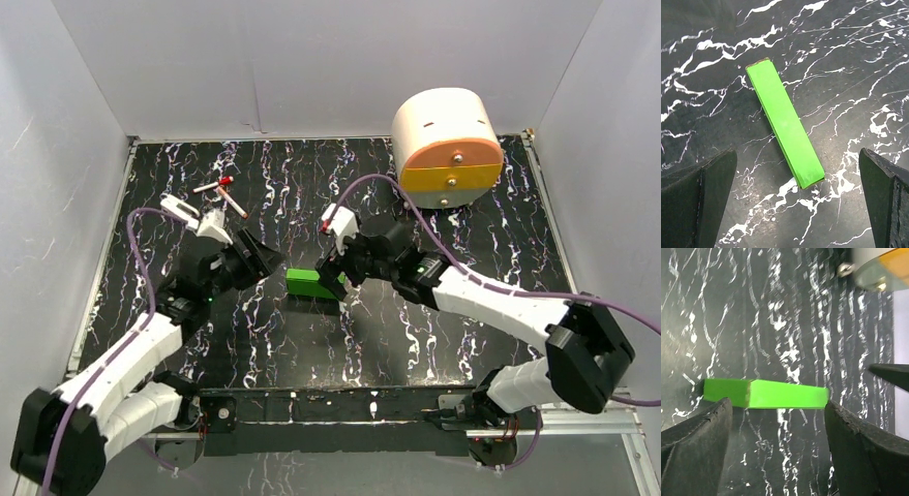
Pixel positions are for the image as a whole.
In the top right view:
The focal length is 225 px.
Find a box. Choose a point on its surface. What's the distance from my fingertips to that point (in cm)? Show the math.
Where the fingertips would meet: at (796, 153), depth ≈ 14.9 cm
Box: at (785, 124), depth ≈ 20.5 cm
Ahead = object depth - fingertip depth = 20.5 - 14.9 = 5.6 cm
Right of the fingertips ≈ -1.3 cm
Down from the fingertips ≈ -1.9 cm
Distance = √(ahead² + right² + down²) = √(5.6² + (-1.3)² + (-1.9)²) = 6.1 cm
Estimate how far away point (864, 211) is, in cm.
27.5
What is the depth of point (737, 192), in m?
0.273
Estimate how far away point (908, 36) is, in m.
0.312
